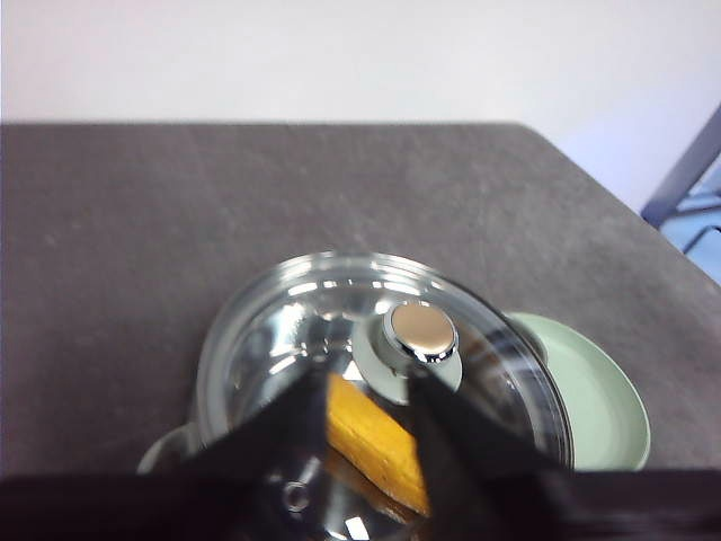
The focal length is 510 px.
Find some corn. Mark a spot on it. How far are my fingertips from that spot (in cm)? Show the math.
Where the fingertips would meet: pixel (368, 374), depth ~ 13.3 cm
Corn: pixel (364, 433), depth ~ 35.7 cm
Forward = object depth - fingertip depth = 35.7 - 13.3 = 22.4 cm
Right of the fingertips ~ -0.3 cm
Down from the fingertips ~ 8.6 cm
Distance = sqrt(forward**2 + right**2 + down**2) = sqrt(22.4**2 + (-0.3)**2 + 8.6**2) = 24.0 cm
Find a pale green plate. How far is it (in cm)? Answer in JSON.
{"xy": [604, 406], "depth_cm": 55.6}
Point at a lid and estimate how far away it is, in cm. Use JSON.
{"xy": [374, 326], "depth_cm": 31.3}
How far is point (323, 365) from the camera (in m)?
0.392
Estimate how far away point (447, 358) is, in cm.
29.3
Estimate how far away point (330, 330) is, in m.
0.402
